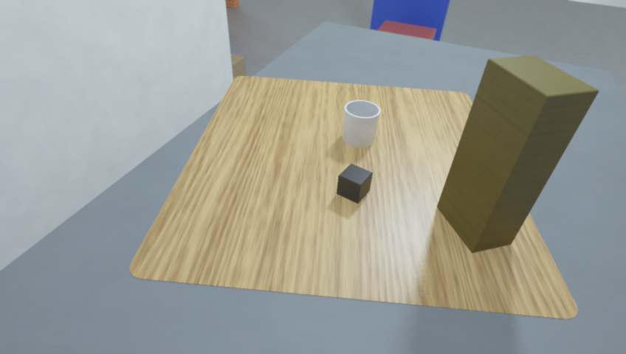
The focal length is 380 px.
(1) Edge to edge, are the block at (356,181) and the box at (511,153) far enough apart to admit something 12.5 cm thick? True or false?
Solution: False.
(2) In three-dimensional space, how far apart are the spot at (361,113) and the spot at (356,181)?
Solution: 14.1 cm.
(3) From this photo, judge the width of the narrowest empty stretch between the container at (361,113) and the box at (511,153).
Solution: 12.3 cm.
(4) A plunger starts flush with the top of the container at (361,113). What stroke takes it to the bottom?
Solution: 3.5 cm.
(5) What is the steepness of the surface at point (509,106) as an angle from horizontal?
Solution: 90°.
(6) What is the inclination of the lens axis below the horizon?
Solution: 40°.
